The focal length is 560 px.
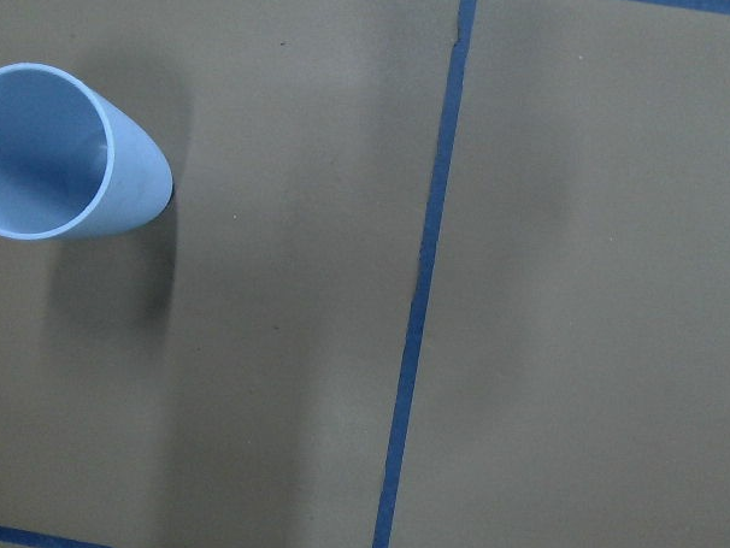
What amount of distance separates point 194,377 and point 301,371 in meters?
0.068

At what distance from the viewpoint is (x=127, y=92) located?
347 mm

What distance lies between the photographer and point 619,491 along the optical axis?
0.346m

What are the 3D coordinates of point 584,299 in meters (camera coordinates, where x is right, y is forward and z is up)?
(0.135, 0.343, -0.015)

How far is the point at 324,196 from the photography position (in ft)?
1.133

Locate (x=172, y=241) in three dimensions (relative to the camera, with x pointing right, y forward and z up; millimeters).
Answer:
(-121, 349, 20)

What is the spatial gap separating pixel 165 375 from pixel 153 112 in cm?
16.5

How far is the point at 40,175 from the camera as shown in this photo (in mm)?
310

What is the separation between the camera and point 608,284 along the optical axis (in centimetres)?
34.2

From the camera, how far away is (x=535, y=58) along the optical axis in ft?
1.112

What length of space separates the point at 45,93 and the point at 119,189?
63 mm

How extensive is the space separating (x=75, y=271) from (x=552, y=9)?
33.8cm

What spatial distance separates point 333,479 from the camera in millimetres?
351

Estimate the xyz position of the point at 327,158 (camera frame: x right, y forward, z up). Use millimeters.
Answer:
(-24, 344, 72)

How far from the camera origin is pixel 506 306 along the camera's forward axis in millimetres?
344

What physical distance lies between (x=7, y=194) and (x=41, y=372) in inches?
5.12

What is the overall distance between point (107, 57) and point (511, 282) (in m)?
0.289

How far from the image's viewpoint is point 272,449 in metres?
0.351
